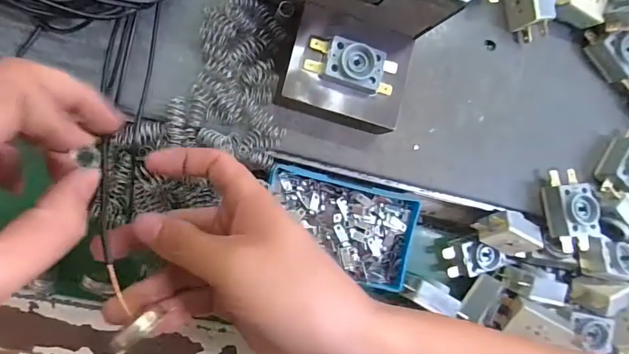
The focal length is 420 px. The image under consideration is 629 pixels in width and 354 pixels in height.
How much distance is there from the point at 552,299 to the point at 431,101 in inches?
6.90

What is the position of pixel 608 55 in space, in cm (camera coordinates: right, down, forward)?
(22.3, -9.5, 34.7)

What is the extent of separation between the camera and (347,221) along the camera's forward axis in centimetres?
31.8

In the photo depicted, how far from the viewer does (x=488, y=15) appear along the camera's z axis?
33.7 centimetres

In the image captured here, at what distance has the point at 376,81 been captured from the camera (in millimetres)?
275

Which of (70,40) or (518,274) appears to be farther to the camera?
(518,274)

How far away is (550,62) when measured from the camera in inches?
13.69

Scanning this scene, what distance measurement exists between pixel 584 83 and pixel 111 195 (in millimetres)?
367

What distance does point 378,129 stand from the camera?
0.29 metres

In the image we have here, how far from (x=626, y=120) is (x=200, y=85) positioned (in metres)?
0.34

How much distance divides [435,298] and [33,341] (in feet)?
0.92

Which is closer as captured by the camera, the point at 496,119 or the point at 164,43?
the point at 164,43

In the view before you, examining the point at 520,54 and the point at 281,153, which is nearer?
the point at 281,153

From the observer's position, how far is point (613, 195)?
0.34 meters

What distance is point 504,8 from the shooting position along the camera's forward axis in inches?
13.39

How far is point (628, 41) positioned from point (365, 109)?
0.22 m

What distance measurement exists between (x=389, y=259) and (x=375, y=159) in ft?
0.25

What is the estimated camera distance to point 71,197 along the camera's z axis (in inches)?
6.25

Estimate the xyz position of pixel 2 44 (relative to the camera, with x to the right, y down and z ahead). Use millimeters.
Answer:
(-190, -80, 232)

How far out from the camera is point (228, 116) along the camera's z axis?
0.884 feet

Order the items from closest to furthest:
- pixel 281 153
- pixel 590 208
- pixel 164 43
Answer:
pixel 164 43, pixel 281 153, pixel 590 208

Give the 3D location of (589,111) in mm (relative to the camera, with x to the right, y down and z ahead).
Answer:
(214, -53, 357)

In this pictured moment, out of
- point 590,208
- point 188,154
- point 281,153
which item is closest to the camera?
point 188,154
